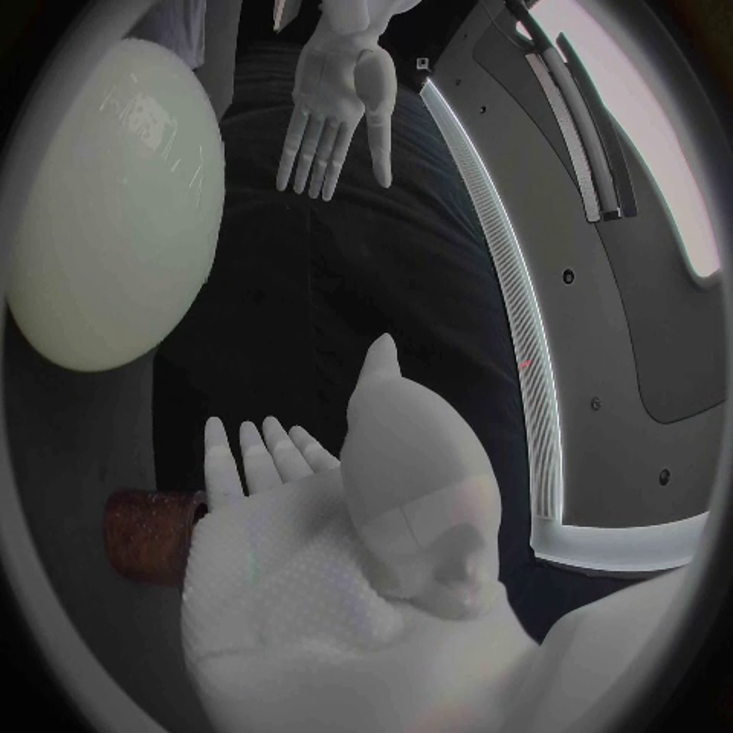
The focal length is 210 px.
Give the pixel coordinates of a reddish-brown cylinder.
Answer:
[150,532]

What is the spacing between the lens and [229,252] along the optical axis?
55.5 centimetres

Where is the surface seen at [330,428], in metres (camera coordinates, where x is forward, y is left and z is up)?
(0.619, 0.093, -0.155)

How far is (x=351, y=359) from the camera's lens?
694mm

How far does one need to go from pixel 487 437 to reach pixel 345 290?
3.042 feet

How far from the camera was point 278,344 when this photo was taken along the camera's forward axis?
23.23 inches

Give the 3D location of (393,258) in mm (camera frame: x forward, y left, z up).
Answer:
(876, -146, 385)

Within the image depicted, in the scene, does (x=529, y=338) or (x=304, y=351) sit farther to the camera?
(x=529, y=338)

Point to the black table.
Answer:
(367, 338)

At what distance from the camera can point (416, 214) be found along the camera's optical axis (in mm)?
1015

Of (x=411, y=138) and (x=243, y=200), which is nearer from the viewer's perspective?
(x=243, y=200)

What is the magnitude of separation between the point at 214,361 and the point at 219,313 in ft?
0.380

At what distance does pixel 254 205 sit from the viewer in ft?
2.014

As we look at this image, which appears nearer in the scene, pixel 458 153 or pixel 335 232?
pixel 335 232

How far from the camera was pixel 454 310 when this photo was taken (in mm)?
1000

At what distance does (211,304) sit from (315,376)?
371mm

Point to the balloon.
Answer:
(115, 200)

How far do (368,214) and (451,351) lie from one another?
2.131 feet

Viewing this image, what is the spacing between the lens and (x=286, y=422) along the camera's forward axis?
1.833 feet

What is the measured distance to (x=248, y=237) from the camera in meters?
0.591
